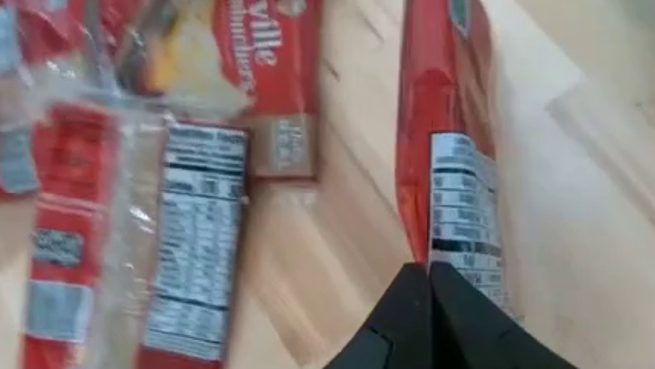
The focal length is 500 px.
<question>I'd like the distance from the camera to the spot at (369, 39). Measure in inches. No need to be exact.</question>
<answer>9 inches</answer>
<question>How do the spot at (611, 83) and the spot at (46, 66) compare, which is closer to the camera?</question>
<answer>the spot at (611, 83)</answer>
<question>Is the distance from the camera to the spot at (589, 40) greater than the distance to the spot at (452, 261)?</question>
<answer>yes</answer>
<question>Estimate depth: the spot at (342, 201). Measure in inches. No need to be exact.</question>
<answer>9 inches</answer>
